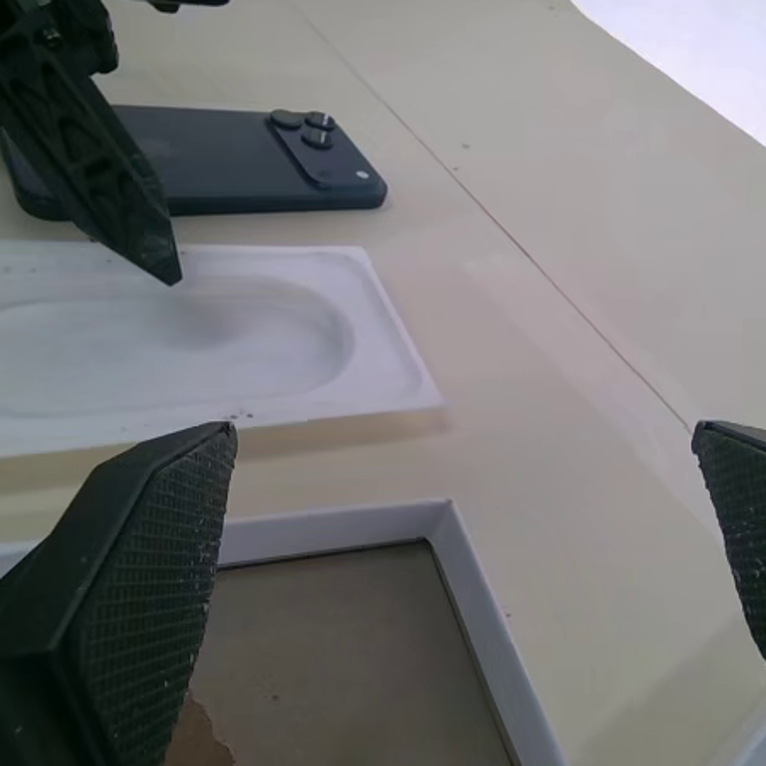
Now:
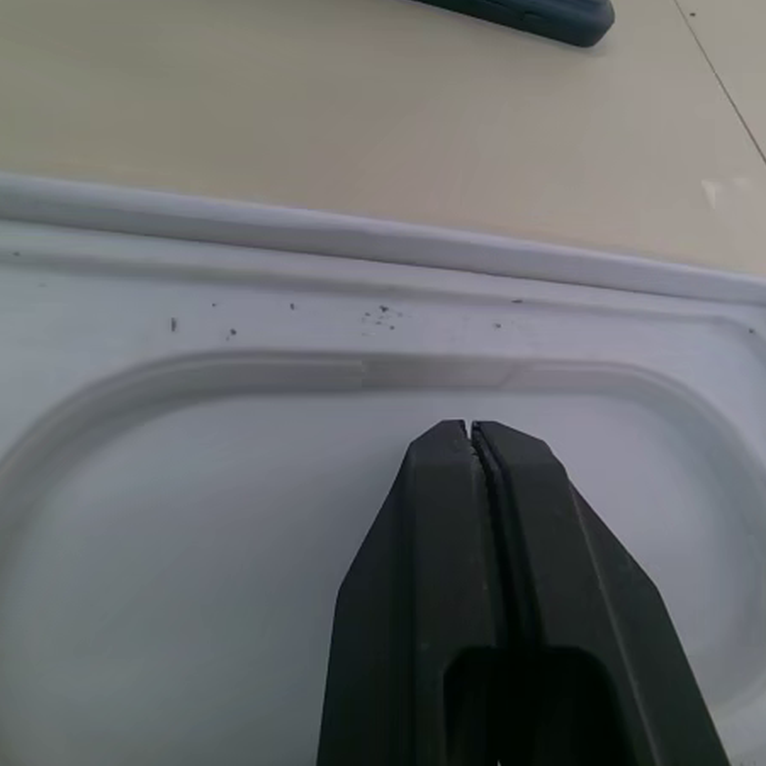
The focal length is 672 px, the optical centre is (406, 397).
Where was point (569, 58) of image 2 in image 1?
[365, 217]
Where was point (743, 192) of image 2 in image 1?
[494, 263]
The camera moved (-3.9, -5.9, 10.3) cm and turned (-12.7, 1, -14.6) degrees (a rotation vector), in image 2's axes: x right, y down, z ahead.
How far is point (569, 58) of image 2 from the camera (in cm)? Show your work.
Same point in image 1: (365, 217)
Lens distortion: small
With the camera's turn undone = (365, 217) rotated by (12.7, -1, 14.6) degrees = (420, 39)
Disparity in x = 420 − 569 = -149 px
Pixels from centre = 420 − 406 = 14 px
Depth = (focal length × move right − pixels from centre × move ahead) / disparity = (672 × (-3.9) − 14 × 10.3) / (-149) = (-2620.8 − 144.2) / (-149) = -2765 / (-149) = 18.6 cm
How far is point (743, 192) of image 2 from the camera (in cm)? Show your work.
Same point in image 1: (494, 263)
Lens distortion: small
With the camera's turn undone = (494, 263) rotated by (12.7, -1, 14.6) degrees = (540, 128)
Disparity in x = 540 − 743 = -203 px
Pixels from centre = 540 − 406 = 134 px
Depth = (focal length × move right − pixels from centre × move ahead) / disparity = (672 × (-3.9) − 134 × 10.3) / (-203) = (-2620.8 − 1380.2) / (-203) = -4001 / (-203) = 19.7 cm
